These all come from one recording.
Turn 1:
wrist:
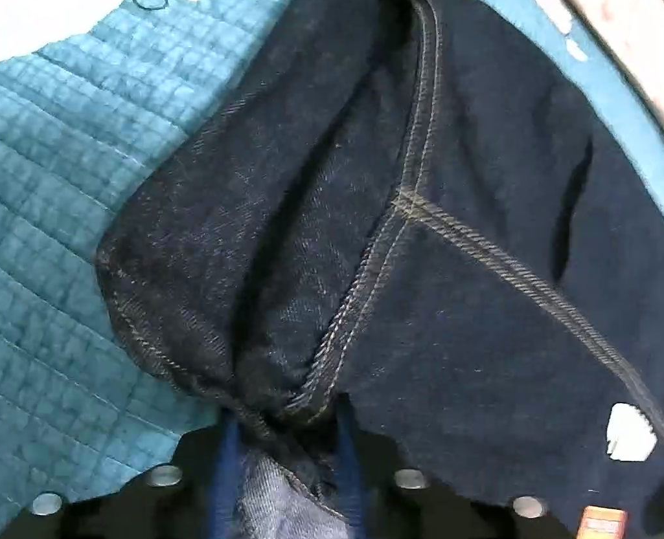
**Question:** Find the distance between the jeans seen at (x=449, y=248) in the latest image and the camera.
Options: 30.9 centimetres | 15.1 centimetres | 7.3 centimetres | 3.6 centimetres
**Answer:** 15.1 centimetres

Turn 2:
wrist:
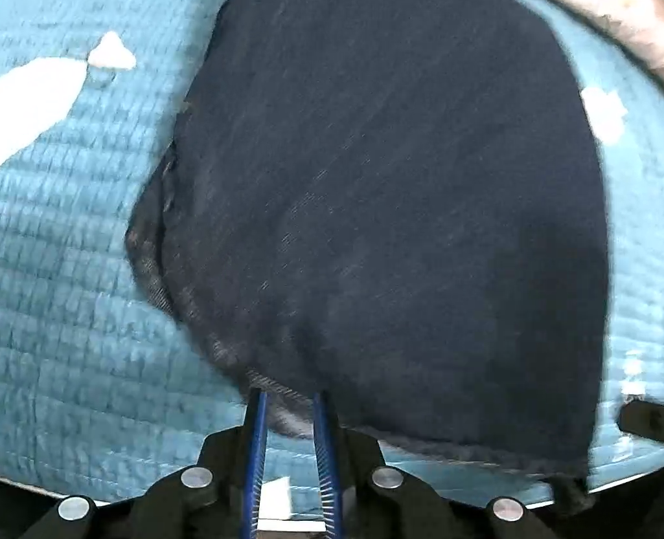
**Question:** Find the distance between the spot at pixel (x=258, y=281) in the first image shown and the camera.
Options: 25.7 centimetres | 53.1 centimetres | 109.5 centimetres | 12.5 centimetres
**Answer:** 12.5 centimetres

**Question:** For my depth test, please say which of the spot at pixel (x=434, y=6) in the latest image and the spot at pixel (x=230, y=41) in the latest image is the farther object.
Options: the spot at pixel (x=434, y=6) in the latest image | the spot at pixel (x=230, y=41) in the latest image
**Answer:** the spot at pixel (x=434, y=6) in the latest image

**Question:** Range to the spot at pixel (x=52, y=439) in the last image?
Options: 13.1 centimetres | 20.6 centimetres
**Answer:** 13.1 centimetres

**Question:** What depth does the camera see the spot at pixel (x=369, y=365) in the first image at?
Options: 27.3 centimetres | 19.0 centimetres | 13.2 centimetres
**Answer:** 13.2 centimetres

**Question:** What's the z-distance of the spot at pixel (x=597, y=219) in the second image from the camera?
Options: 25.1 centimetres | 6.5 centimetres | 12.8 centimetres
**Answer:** 25.1 centimetres

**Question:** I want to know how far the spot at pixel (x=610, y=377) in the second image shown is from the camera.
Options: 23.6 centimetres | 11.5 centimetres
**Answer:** 23.6 centimetres

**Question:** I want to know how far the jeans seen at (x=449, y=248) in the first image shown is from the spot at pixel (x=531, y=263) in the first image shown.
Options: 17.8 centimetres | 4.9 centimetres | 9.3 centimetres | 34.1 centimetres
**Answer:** 4.9 centimetres

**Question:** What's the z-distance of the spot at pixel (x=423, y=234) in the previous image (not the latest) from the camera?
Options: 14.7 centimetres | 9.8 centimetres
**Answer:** 14.7 centimetres

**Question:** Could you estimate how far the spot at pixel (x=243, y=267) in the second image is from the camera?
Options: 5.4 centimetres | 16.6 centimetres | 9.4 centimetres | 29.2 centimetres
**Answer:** 16.6 centimetres

